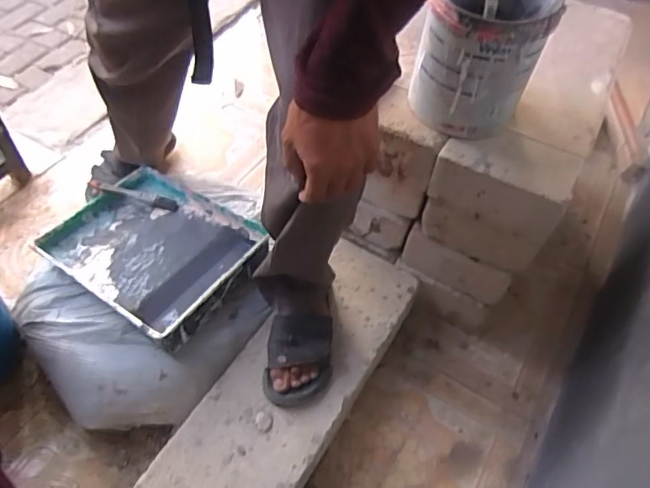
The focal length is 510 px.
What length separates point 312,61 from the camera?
434mm

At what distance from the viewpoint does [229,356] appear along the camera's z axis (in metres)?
0.893

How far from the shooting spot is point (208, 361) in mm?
878

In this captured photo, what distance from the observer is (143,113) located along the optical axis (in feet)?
3.059

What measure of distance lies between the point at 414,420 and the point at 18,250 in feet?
2.961

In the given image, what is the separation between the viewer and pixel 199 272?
942 mm

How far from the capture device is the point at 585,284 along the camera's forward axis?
114.2 centimetres

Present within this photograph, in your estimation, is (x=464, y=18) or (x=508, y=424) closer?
(x=464, y=18)

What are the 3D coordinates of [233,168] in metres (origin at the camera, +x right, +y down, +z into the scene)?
(-0.231, -0.190, 1.287)

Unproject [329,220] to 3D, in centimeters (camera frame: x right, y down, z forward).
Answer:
(0.5, -3.0, 64.1)

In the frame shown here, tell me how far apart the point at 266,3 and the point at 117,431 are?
28.91 inches

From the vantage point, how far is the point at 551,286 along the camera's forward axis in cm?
115.7

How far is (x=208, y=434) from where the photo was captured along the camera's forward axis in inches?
31.42

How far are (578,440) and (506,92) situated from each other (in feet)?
1.681

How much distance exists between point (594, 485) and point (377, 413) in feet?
1.322

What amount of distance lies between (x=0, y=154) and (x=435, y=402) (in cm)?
106.8

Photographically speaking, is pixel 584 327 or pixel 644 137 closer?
pixel 584 327

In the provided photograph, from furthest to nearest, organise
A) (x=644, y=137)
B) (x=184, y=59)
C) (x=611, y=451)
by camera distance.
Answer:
1. (x=644, y=137)
2. (x=184, y=59)
3. (x=611, y=451)

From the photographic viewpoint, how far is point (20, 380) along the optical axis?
3.005ft

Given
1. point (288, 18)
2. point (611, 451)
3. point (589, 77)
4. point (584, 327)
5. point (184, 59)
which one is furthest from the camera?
point (584, 327)

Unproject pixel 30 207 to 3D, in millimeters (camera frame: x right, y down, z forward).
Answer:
(-678, -84, 1176)

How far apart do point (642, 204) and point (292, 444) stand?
91.9 centimetres
